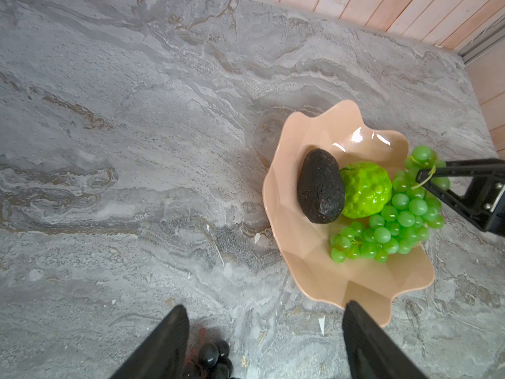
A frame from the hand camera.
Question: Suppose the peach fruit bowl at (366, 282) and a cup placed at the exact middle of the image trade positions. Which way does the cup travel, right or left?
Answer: Right.

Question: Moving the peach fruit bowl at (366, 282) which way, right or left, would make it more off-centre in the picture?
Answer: Right.

